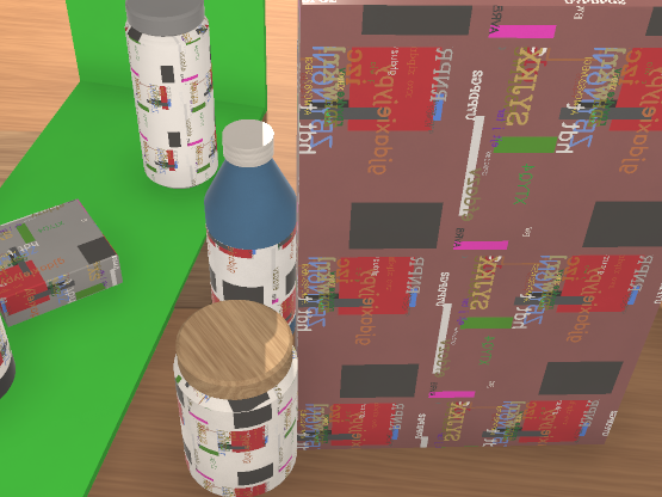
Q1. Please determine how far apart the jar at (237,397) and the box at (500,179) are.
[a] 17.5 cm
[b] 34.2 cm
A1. a

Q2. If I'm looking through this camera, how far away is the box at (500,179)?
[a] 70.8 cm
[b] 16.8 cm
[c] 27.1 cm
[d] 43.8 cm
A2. d

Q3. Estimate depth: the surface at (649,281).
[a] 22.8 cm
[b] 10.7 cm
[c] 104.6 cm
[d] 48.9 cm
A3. d

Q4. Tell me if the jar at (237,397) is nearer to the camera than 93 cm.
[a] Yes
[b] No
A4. a

